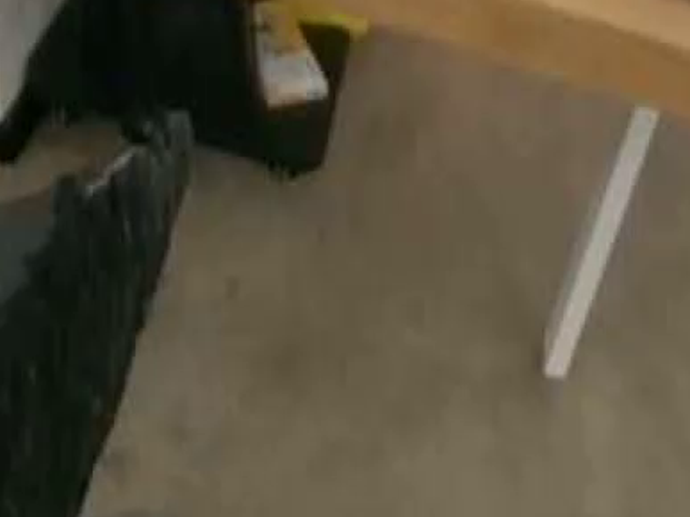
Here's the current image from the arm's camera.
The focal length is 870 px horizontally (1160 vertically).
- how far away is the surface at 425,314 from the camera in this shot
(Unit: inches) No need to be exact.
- Roughly 51 in.
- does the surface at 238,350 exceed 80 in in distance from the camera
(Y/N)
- N.
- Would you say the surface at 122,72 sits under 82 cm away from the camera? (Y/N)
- N.
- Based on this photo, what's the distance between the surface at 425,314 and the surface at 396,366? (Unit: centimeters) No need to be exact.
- Roughly 9 cm.
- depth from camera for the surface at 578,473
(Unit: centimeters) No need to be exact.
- Roughly 119 cm.
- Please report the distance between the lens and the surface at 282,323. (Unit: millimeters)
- Roughly 1262 mm.
